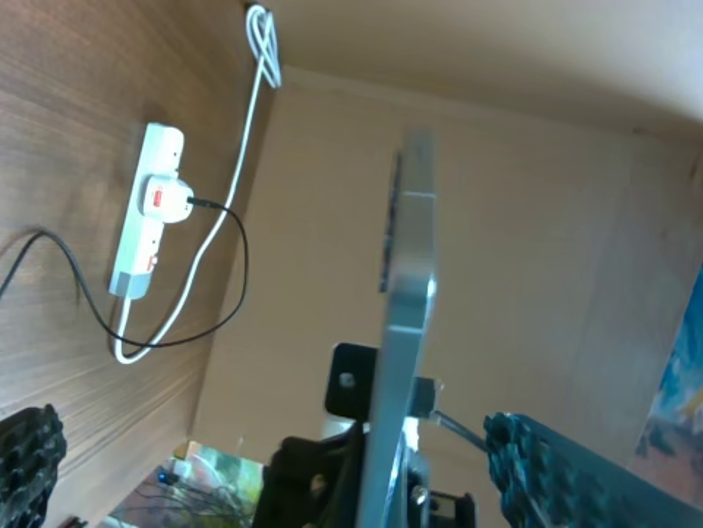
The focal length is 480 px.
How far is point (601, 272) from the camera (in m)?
0.799
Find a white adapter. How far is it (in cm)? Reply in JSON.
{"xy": [161, 147], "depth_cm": 53.4}
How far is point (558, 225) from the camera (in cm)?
81.4
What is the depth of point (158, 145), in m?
0.532
